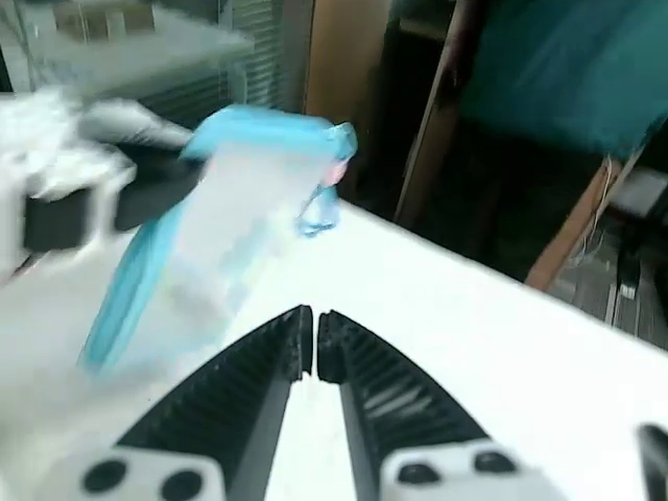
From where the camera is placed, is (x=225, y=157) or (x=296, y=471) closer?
(x=225, y=157)

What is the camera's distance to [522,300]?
555mm

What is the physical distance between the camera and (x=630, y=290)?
5.931ft

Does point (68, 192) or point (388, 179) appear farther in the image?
point (388, 179)

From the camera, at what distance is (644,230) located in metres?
2.027

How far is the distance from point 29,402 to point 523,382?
0.444m

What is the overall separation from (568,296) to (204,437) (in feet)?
6.103

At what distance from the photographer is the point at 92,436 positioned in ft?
1.227

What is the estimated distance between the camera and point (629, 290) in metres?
1.808

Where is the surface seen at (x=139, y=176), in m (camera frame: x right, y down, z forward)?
(-0.096, -0.035, 0.221)

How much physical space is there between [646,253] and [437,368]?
194.1 centimetres

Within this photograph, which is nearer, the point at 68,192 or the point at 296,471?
the point at 68,192

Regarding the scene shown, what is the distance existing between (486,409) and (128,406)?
318 mm

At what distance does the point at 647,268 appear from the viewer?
192.3 centimetres

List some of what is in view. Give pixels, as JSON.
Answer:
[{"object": "pouch", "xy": [224, 229]}]

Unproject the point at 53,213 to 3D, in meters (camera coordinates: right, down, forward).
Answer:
(-0.117, -0.015, 0.191)

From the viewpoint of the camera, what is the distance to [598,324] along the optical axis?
1.782 feet

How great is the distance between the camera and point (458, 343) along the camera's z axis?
49.2 centimetres
